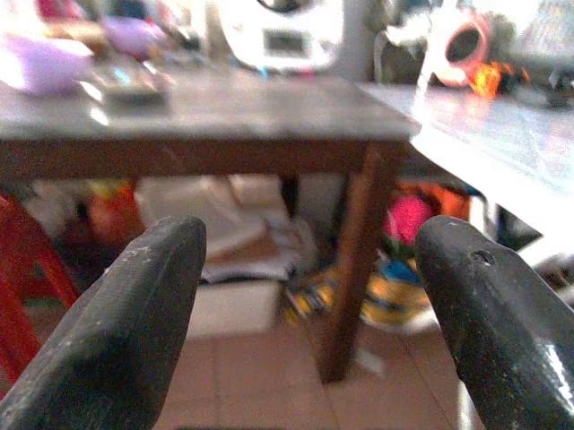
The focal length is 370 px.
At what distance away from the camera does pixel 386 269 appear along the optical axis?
0.975 m

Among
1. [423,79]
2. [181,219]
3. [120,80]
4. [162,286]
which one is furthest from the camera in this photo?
[423,79]

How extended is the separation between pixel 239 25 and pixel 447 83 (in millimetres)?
523

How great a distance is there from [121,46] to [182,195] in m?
0.449

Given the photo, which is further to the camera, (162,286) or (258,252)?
(258,252)

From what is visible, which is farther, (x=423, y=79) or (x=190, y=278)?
(x=423, y=79)

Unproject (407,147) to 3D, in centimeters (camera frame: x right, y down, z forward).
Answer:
(19.0, -11.0, 59.2)

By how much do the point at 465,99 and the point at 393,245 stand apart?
42.7cm

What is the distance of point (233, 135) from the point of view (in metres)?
0.510

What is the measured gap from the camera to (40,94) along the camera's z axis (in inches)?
21.52

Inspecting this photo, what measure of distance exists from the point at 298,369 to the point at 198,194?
1.977ft

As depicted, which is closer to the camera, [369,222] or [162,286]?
[162,286]

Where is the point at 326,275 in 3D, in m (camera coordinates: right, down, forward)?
(0.105, 0.176, 1.061)

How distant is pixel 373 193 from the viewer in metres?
0.637

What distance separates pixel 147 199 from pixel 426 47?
89.2 centimetres

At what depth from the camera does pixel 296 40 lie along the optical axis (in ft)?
2.825

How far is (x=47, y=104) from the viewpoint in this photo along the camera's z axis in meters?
0.521

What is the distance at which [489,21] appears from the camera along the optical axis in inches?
34.36

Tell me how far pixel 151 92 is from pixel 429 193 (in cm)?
81.9

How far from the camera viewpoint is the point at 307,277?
1.084 metres

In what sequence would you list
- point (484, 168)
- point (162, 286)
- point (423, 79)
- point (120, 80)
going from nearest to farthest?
point (162, 286) < point (484, 168) < point (120, 80) < point (423, 79)

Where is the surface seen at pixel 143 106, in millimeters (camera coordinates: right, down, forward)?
(-220, -163, 543)

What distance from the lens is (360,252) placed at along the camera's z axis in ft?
2.337
